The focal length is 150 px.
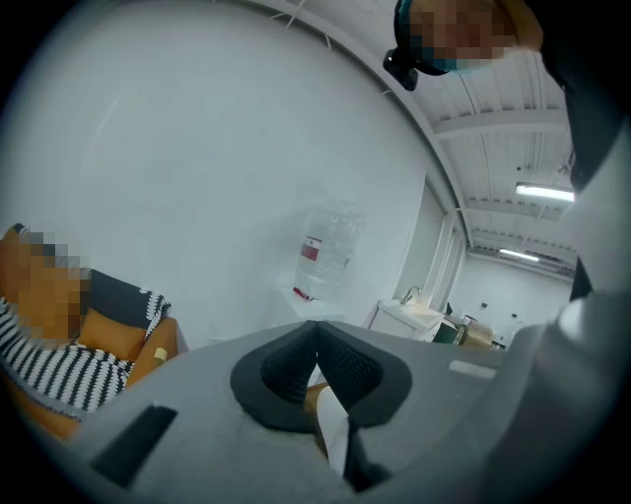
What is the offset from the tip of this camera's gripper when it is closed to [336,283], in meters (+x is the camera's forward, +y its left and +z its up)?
(0.616, -0.095, -0.117)

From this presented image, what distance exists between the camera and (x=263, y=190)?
0.71 m

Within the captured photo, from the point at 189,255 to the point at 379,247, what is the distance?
1309 mm

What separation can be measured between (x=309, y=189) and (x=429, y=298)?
3196 mm

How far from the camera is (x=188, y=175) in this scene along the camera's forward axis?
523 mm

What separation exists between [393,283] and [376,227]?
28.85 inches

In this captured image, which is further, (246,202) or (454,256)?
(454,256)

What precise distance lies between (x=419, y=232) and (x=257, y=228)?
7.246 feet

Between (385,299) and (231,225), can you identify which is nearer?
(231,225)

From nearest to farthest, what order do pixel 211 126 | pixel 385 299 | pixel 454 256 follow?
pixel 211 126 → pixel 385 299 → pixel 454 256

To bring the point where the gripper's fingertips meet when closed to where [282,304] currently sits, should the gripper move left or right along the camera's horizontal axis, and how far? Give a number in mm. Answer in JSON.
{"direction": "left", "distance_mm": 179}

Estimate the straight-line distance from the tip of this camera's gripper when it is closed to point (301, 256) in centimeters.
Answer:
63.1

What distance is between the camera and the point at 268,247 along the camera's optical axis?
2.557 ft

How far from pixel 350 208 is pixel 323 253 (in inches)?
10.94

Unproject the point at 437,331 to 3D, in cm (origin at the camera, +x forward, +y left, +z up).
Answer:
(156.6, -166.9, -112.6)

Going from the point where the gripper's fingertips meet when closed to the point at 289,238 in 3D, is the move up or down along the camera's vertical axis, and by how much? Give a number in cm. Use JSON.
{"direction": "up", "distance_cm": 11.6}

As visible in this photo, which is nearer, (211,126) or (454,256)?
(211,126)

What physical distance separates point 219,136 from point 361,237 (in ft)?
3.54

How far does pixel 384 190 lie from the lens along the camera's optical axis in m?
1.13

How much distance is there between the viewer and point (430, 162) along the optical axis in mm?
1578

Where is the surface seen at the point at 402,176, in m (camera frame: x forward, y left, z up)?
(1.244, -0.841, 0.713)

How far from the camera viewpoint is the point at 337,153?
2.829 feet

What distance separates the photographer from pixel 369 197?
106.1 centimetres

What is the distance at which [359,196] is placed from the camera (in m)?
1.01

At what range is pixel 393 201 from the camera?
4.010 ft

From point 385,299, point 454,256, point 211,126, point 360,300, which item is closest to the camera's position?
point 211,126

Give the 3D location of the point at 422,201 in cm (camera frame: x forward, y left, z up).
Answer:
(186.5, -156.4, 71.7)
